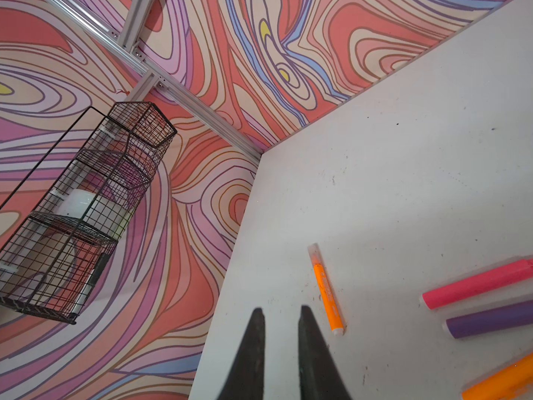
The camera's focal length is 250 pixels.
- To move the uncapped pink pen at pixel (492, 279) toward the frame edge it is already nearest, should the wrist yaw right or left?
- left
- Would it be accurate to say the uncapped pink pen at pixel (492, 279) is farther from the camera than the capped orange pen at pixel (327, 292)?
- no
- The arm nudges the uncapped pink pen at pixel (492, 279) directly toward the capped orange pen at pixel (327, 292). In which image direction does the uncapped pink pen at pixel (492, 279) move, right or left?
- left
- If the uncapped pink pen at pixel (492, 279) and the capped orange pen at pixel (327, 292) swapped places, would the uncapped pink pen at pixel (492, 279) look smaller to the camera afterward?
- yes
